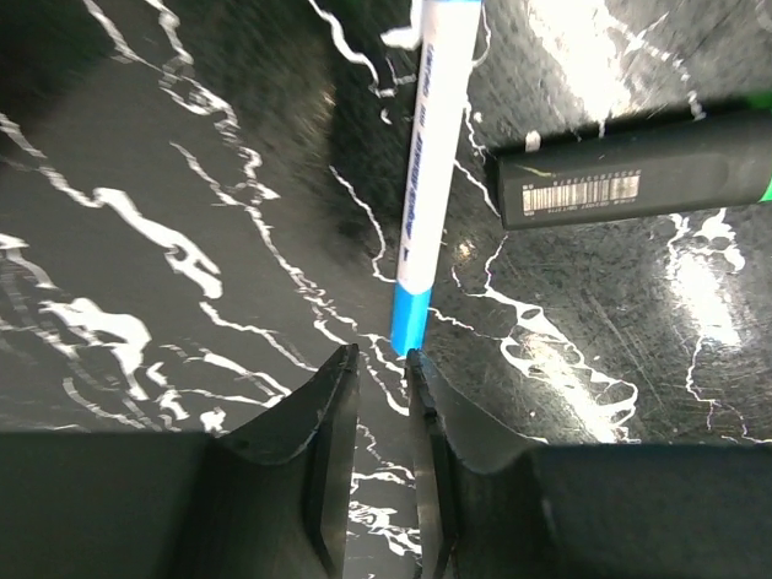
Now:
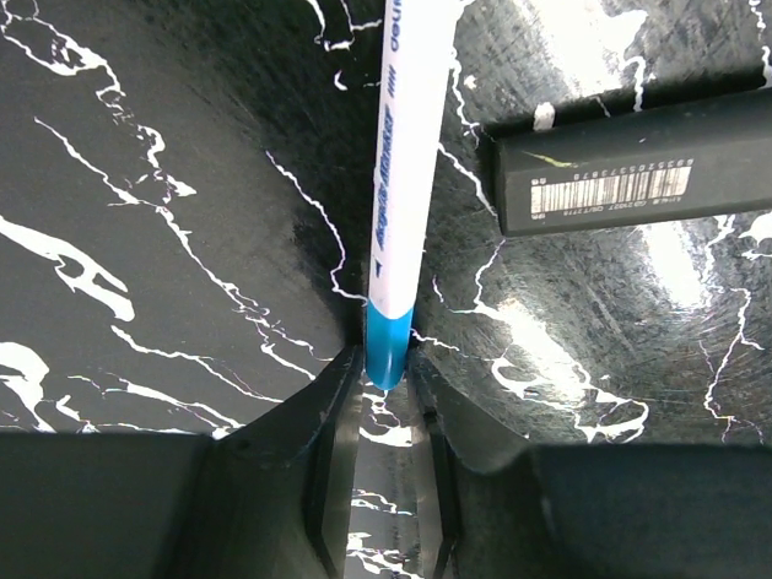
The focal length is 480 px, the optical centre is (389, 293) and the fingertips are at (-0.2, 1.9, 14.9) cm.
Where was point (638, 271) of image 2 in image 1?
[615, 263]
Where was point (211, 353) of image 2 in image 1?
[276, 328]
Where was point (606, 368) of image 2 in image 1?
[597, 349]
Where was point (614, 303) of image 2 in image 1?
[598, 290]
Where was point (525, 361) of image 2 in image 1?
[529, 341]
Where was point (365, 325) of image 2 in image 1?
[395, 305]
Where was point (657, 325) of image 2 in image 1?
[636, 311]
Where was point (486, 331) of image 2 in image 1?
[495, 313]
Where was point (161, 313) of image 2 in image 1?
[241, 292]
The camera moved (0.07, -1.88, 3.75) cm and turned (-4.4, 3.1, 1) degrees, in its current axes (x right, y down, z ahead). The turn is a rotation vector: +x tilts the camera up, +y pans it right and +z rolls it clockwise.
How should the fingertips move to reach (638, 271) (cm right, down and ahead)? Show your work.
Match in image 1: (615, 263)
Lens distortion: small
Without the rotation = (615, 263) rotated by (4.4, -3.1, -1) degrees = (585, 223)
Shift in x = 585 - 638 = -53 px
Pixels from centre = 585 - 389 = 196 px
Depth = (focal length · move right - pixels from centre · move ahead) / shift = (480 · 0.07 - 196 · 3.75) / (-53) = (33.6 - 735) / (-53) = -701.4 / (-53) = 13.2 cm
Right of the camera = (x - centre x) · depth / focal length = (638 - 389) · 13.2 / 480 = 6.8 cm
Down from the camera = (y - centre y) · depth / focal length = (271 - 293) · 13.2 / 480 = -0.6 cm
From the fingertips = (right, down, depth) - fingertips = (6.8, -0.6, 13.2) - (-0.2, 1.9, 14.9) = (7.0, -2.5, -1.7) cm
Between the fingers? no
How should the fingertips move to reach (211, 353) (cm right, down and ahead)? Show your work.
Match in image 1: (276, 328)
Lens distortion: small
Without the rotation = (276, 328) rotated by (4.4, -3.1, -1) degrees = (249, 294)
Shift in y = 294 - 353 = -59 px
Pixels from centre = 294 - 293 = 1 px
Depth = (focal length · move down - pixels from centre · move ahead) / shift = (480 · (-1.88) - 1 · 3.75) / (-59) = (-902.4 - 3.75) / (-59) = -906.15 / (-59) = 15.4 cm
Right of the camera = (x - centre x) · depth / focal length = (211 - 389) · 15.4 / 480 = -5.7 cm
Down from the camera = (y - centre y) · depth / focal length = (353 - 293) · 15.4 / 480 = 1.9 cm
From the fingertips = (right, down, depth) - fingertips = (-5.7, 1.9, 15.4) - (-0.2, 1.9, 14.9) = (-5.5, 0.0, 0.5) cm
Between the fingers? no
